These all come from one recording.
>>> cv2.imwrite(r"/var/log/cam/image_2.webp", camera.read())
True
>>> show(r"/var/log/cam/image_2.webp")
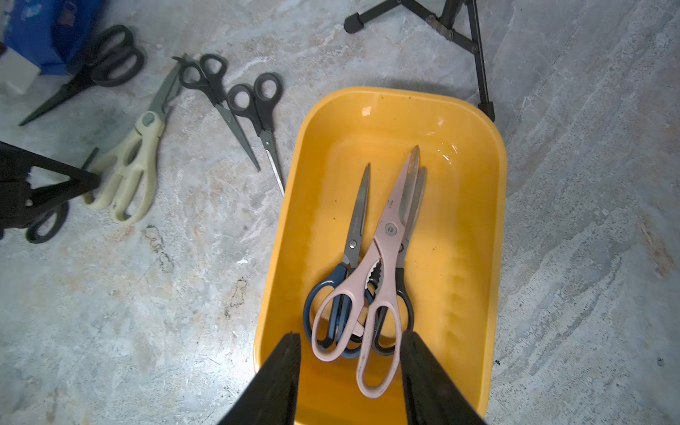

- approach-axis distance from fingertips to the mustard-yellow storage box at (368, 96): 6.2 inches
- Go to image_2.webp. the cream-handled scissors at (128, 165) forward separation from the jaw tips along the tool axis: 7.7 inches
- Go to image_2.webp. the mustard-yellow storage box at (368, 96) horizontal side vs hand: Right
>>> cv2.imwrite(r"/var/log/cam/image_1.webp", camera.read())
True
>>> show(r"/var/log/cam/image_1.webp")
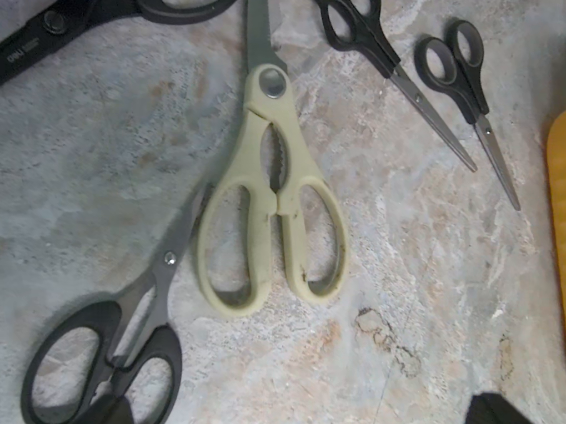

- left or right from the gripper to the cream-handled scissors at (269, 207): Left
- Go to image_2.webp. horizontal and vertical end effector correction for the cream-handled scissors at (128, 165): Left: 9.8 inches; up: 0.4 inches
